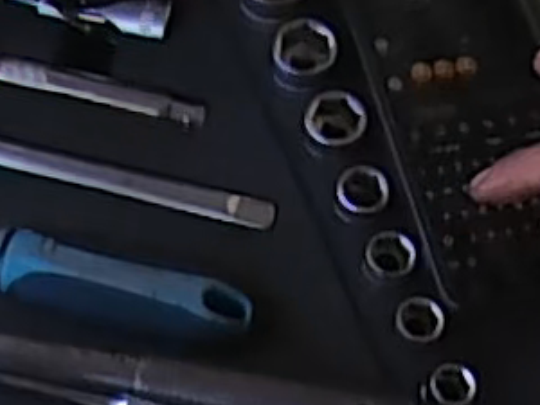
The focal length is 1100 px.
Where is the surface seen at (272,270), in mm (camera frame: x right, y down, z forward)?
(1, 26, 423)

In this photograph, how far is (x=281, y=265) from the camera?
424 mm

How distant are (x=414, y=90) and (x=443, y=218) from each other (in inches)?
2.22

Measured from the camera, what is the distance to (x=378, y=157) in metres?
0.436

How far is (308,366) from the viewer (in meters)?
0.410

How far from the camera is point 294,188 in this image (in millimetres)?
437

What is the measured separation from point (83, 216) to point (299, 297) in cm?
8.9

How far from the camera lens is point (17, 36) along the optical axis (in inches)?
18.10

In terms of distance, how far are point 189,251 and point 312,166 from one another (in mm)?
60

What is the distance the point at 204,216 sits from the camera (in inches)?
16.92

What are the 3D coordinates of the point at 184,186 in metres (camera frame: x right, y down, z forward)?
(-0.034, -0.006, 0.437)

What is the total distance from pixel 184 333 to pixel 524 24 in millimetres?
192

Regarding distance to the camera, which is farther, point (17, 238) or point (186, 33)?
point (186, 33)

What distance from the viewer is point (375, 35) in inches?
17.84

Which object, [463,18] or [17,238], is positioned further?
[463,18]

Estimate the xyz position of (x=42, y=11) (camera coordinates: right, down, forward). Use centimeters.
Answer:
(-9.7, -8.2, 46.5)

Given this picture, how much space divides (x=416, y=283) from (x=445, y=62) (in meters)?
0.094

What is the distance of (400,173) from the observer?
43.0 cm

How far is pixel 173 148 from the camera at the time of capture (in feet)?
1.463

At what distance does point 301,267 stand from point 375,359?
0.044 metres
